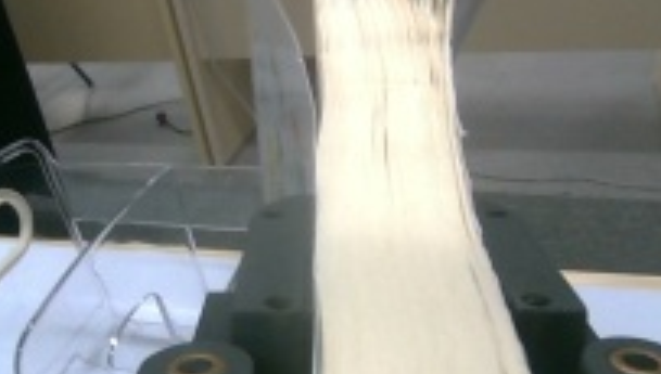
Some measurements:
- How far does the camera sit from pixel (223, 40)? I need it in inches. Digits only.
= 67.8
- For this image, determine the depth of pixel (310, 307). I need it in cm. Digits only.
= 8.1
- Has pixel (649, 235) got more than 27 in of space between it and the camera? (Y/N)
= Y.
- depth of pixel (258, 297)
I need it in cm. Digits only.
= 8.1
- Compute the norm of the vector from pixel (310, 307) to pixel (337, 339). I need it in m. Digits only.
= 0.006
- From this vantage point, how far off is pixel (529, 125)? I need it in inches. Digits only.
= 75.2
